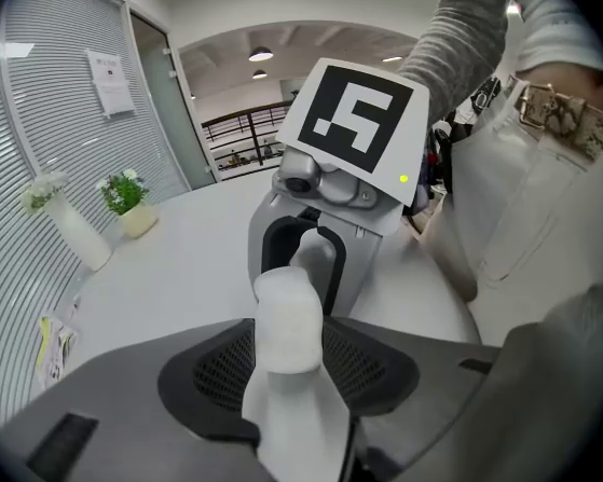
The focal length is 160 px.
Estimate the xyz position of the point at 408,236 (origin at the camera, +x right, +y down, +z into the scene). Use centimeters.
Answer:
(16.8, -0.6, 23.2)

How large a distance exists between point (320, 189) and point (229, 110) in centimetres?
469.8

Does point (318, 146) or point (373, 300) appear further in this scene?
point (373, 300)

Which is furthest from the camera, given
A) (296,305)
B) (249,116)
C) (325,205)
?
(249,116)

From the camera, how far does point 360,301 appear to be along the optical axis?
17.5 cm

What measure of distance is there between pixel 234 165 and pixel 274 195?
316.3 centimetres

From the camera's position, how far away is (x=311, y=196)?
0.122m

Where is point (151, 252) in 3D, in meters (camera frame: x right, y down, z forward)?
(-0.335, 0.030, 0.278)

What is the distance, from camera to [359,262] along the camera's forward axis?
0.125 meters

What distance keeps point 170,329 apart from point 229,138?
3.456 meters

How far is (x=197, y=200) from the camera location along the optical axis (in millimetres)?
424

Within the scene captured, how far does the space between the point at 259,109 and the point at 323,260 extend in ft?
9.628

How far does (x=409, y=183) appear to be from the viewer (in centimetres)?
8.6

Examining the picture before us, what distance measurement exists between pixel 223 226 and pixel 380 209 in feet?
0.945

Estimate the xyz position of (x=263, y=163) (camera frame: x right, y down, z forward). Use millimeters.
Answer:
(-673, -1416, 2698)

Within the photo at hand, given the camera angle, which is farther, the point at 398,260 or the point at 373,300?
the point at 398,260

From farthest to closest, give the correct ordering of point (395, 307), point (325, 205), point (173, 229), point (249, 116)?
1. point (249, 116)
2. point (173, 229)
3. point (395, 307)
4. point (325, 205)

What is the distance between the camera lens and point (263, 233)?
0.464 feet

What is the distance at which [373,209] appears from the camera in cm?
11.7

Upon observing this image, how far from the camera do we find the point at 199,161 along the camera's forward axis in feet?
6.330

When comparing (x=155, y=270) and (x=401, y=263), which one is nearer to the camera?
(x=401, y=263)

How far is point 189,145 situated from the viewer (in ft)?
5.663

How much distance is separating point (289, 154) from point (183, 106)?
8.571 feet
